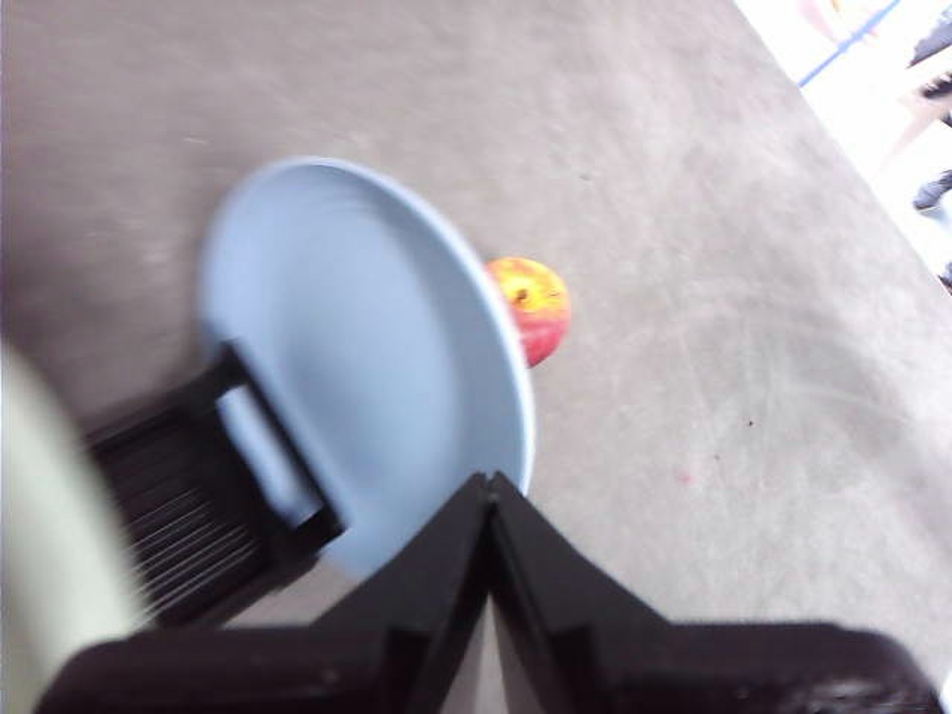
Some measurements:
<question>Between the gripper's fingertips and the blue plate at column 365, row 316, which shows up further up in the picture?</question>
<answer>In the picture, the blue plate at column 365, row 316 appears further up.</answer>
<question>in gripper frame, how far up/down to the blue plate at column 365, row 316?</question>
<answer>The gripper should go 0.020m down.</answer>
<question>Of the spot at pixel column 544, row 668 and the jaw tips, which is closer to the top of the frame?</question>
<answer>The jaw tips are closer to the top edge than the spot at pixel column 544, row 668.</answer>
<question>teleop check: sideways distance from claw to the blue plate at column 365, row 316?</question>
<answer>My estimate is 0.057m left.</answer>
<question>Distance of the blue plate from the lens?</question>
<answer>Roughly 0.316m from the viewpoint.</answer>
